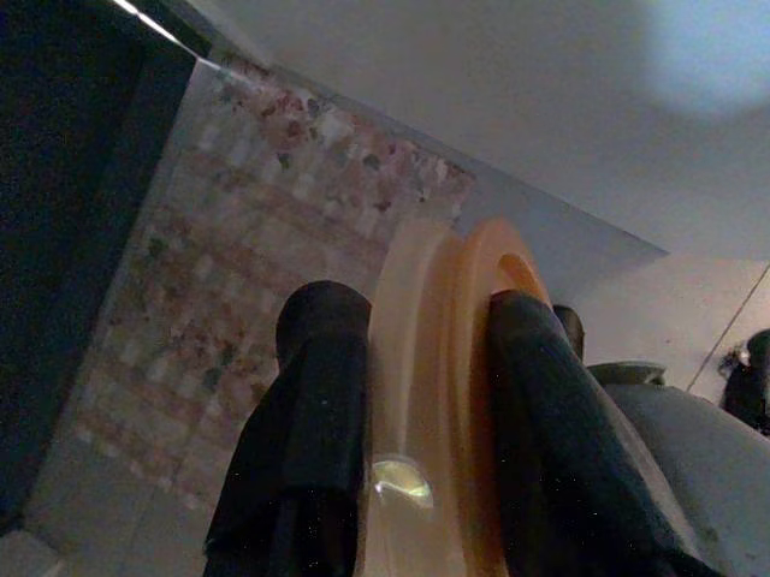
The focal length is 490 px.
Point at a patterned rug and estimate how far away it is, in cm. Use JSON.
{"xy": [290, 192], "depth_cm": 68.3}
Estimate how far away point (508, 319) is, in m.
0.080
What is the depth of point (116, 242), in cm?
72.7
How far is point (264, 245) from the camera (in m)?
0.697
